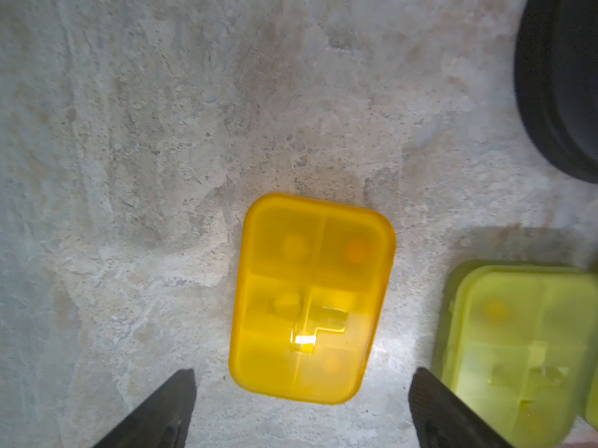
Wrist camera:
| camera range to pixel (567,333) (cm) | 11 |
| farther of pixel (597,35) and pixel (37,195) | pixel (37,195) |
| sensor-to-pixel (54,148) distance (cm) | 12 |
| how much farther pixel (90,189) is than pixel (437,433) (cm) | 5 |
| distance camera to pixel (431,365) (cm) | 14 |
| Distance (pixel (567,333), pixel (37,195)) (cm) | 26 |
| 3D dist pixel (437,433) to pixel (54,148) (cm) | 19 |
